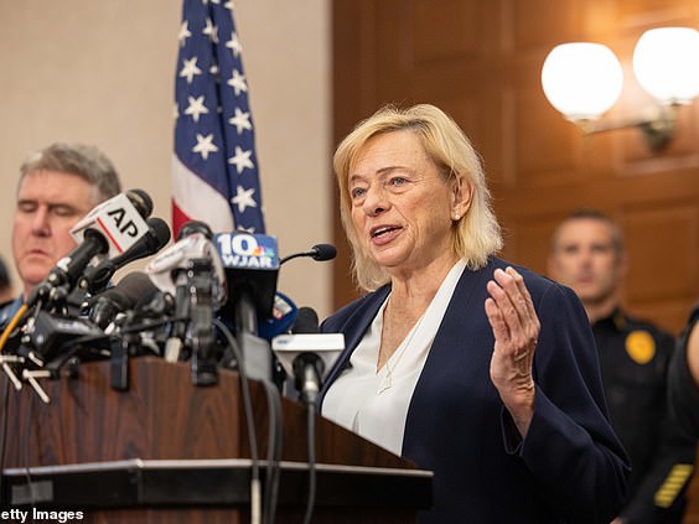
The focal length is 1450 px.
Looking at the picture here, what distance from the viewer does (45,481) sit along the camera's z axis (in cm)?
232

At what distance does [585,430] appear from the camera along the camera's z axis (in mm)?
3078

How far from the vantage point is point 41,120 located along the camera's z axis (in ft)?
29.5

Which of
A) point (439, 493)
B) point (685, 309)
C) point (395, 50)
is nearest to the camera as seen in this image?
point (439, 493)

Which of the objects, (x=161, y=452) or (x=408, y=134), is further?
(x=408, y=134)

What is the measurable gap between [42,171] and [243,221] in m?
0.70

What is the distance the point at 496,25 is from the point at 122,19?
250cm

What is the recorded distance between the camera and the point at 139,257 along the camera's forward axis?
261 cm

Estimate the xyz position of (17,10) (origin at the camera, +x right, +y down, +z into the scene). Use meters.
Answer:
(-2.10, -1.60, 9.24)

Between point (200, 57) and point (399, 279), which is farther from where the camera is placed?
point (200, 57)

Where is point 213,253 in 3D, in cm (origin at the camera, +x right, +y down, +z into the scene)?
(-21, -1, 230)

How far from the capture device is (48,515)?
2.30m

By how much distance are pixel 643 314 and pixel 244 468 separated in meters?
5.04

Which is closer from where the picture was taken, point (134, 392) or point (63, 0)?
point (134, 392)

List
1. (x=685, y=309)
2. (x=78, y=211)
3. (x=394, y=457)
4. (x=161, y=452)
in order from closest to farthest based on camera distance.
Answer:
(x=161, y=452), (x=394, y=457), (x=78, y=211), (x=685, y=309)

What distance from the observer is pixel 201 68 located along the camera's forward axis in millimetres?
4922

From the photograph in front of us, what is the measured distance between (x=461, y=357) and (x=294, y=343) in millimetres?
808

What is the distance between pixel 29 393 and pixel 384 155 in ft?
4.44

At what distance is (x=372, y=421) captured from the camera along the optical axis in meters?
3.20

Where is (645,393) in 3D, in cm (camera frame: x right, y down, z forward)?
(115, 51, 565)

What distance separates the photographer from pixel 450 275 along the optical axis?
347cm

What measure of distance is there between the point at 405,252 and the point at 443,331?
0.27 meters

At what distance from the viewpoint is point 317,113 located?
8.27 metres
